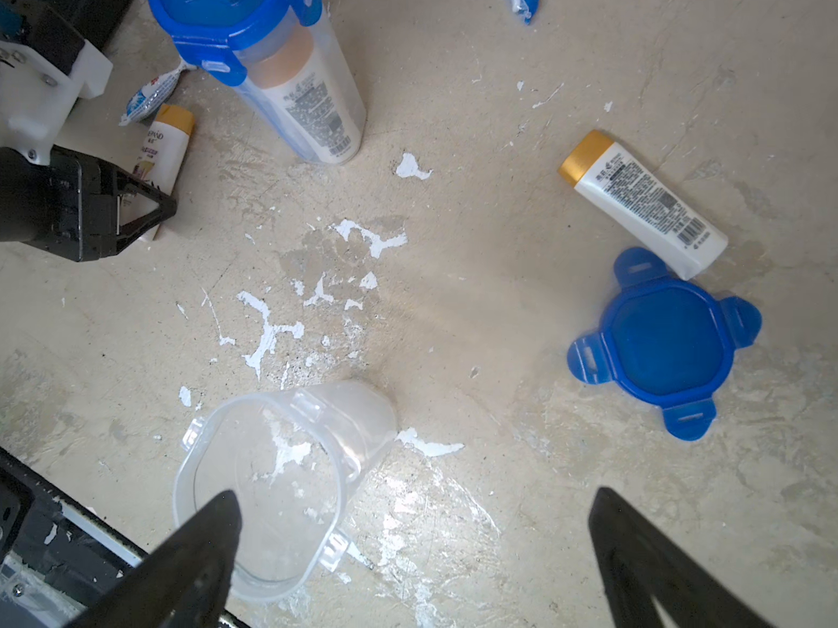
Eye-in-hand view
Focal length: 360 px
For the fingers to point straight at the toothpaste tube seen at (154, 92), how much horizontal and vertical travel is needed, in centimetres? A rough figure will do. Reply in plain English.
25 centimetres to the left and 10 centimetres up in the gripper frame.
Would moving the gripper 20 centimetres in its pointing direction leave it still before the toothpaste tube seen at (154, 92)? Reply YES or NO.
YES.
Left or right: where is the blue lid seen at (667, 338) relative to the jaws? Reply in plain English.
My answer: right.
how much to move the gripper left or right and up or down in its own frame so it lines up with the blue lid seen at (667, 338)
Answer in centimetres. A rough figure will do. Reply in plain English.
The sideways and vertical offset from the gripper's axis to the blue lid seen at (667, 338) is 18 centimetres to the right and 5 centimetres down.
